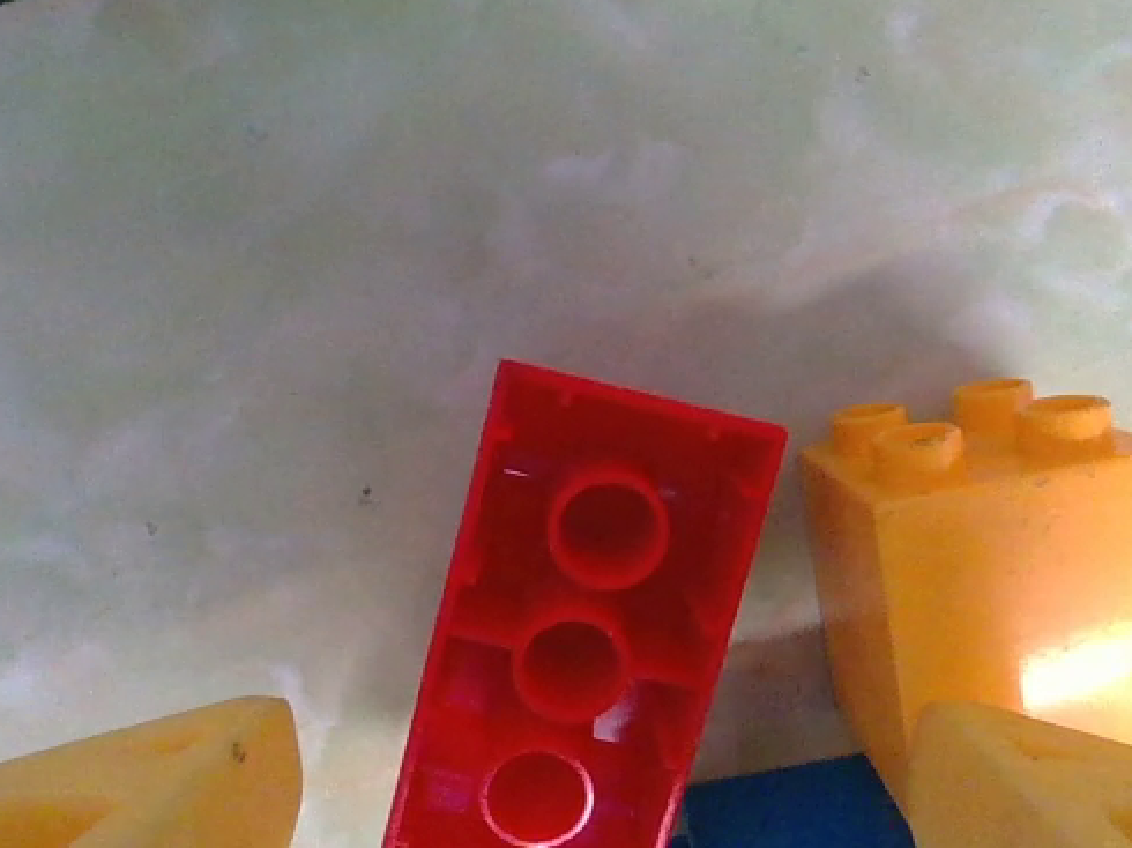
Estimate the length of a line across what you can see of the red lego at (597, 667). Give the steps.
Physical span ≈ 3.2 cm
Opposite edges: (434, 627), (710, 695)
Apparent span = √((710 − 434)² + (695 − 627)²) = 284 px
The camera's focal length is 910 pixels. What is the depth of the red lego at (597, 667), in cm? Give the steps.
Distance from the camera = focal length × physical span ÷ apparent span = 910 × 3.2 ÷ 284 = 10.3 cm
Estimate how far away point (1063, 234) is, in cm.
11.8
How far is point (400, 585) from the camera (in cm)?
12.2
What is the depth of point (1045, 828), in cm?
6.7
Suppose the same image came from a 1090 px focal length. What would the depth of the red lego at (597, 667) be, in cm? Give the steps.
Distance from the camera = focal length × physical span ÷ apparent span = 1090 × 3.2 ÷ 284 = 12.3 cm
